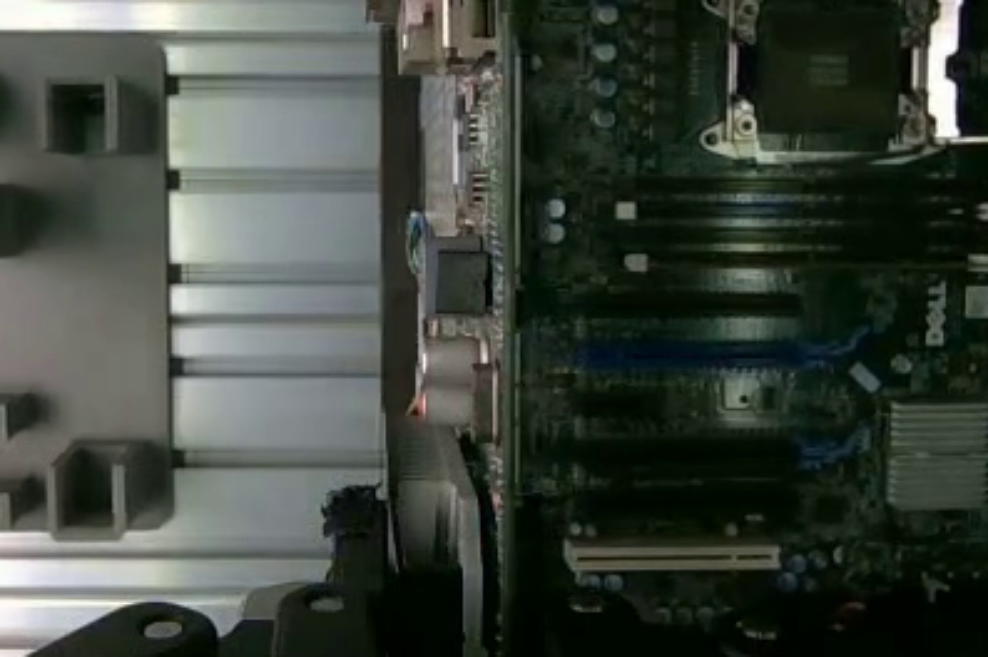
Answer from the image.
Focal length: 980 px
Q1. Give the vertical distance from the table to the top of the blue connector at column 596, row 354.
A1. ~1.7 centimetres

